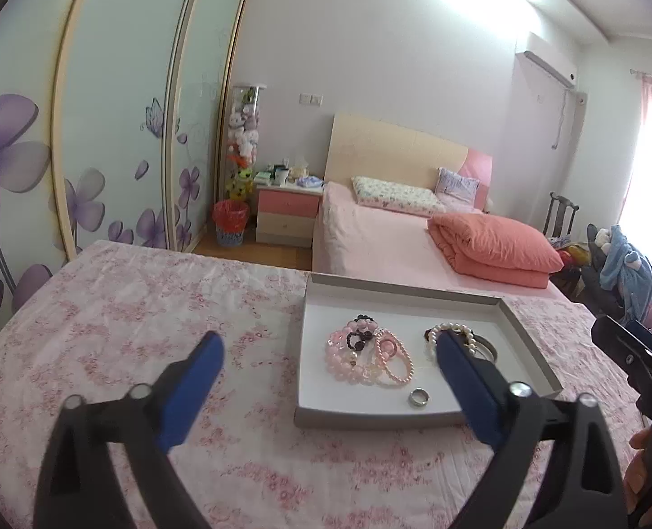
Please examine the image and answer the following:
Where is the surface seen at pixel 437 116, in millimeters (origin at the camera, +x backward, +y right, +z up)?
(-1943, 929, 1236)

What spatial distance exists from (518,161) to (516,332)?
8.719 feet

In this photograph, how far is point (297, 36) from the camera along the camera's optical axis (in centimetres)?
158.4

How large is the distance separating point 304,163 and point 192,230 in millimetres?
1016

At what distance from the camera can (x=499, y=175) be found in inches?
86.47

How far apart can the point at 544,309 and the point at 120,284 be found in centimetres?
78.2

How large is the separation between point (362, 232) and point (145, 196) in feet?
3.692

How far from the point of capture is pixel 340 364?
274 mm

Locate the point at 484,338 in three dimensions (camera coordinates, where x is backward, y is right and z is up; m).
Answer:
(-0.334, 0.224, -0.106)

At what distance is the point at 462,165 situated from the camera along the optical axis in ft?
6.831

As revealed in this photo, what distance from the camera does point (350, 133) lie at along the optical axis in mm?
1953

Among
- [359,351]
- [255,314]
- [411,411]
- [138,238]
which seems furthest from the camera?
[138,238]

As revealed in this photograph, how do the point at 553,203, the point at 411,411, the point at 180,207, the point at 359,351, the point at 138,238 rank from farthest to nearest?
1. the point at 553,203
2. the point at 180,207
3. the point at 138,238
4. the point at 359,351
5. the point at 411,411

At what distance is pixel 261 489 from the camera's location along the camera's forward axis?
15.4 cm

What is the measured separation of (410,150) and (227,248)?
1.616 m

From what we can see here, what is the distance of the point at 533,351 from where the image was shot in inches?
11.65

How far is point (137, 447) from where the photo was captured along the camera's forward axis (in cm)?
3.9

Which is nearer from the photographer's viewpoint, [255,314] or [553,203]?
[255,314]

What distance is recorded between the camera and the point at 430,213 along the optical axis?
1816mm

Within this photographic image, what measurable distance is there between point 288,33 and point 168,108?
1.222 m

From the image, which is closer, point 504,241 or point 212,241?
point 504,241

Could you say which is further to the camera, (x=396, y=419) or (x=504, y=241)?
(x=504, y=241)

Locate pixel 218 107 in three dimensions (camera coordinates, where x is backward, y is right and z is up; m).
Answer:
(-1.746, -0.823, 1.191)
